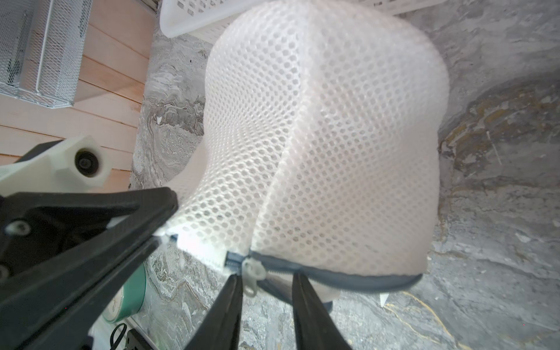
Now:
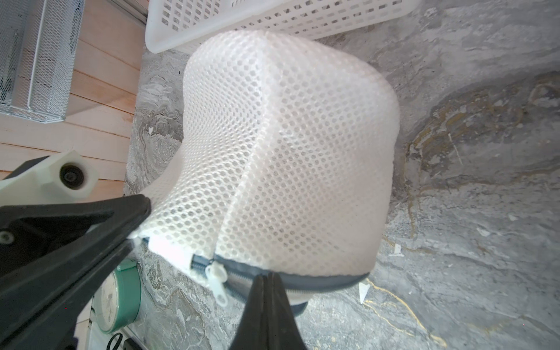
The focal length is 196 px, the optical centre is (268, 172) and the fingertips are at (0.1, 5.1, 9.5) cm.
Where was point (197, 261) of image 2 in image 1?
[231, 259]
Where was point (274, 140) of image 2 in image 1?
[314, 121]
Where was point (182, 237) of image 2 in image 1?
[214, 233]
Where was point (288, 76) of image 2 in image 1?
[334, 45]
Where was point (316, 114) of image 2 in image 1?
[361, 90]
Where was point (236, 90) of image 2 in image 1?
[270, 70]
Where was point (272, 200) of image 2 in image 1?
[312, 190]
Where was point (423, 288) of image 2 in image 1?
[451, 294]
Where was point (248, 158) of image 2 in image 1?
[285, 143]
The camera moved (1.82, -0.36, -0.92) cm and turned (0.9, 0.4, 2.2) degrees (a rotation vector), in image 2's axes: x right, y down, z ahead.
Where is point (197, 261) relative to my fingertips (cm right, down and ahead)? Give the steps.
Same point in image 1: (231, 259)
Lens distortion: small
Corrected for the turn = (231, 259) rotated by (-0.9, -0.4, -2.2) degrees = (233, 264)
Parallax in x = 233 - 197 = 36 px
Pixels from centre = 233 - 268 = -35 px
Depth = (focal length * move right - pixels from centre * move ahead) / parallax = (196 * 1.82 - (-35) * (-0.92)) / 36 = (356.72 - 32.2) / 36 = 324.52 / 36 = 9.0 cm
Right of the camera ≈ -3.3 cm
Down from the camera ≈ 3.8 cm
From the fingertips = (right, down, depth) - fingertips = (-3.3, 3.8, 9.0) - (0.1, 5.1, 9.5) = (-3.4, -1.3, -0.5) cm
If I closed now, would that point be between the fingertips? maybe
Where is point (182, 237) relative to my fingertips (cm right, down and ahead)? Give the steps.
Same point in image 1: (214, 233)
Lens distortion: small
Corrected for the turn = (214, 233) rotated by (-0.9, -0.4, -2.2) degrees = (215, 239)
Parallax in x = 215 - 182 = 33 px
Pixels from centre = 215 - 268 = -53 px
Depth = (focal length * move right - pixels from centre * move ahead) / parallax = (196 * 1.82 - (-53) * (-0.92)) / 33 = (356.72 - 48.76) / 33 = 307.96 / 33 = 9.3 cm
Right of the camera ≈ -4.1 cm
Down from the camera ≈ 2.9 cm
From the fingertips = (right, down, depth) - fingertips = (-4.1, 2.9, 9.3) - (0.1, 5.1, 9.5) = (-4.2, -2.2, -0.2) cm
If I closed now, would that point be between the fingertips? no
